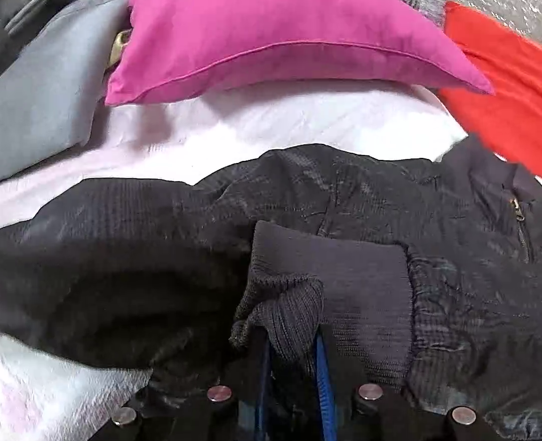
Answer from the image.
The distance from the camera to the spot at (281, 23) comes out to 18.9 cm.
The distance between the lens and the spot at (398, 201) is 20.5 cm.
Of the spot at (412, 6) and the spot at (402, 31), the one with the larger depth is the spot at (412, 6).
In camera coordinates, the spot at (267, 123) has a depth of 29.5 cm.
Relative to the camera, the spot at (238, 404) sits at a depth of 6.9 cm.
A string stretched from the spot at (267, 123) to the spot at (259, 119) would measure 0.9 cm.
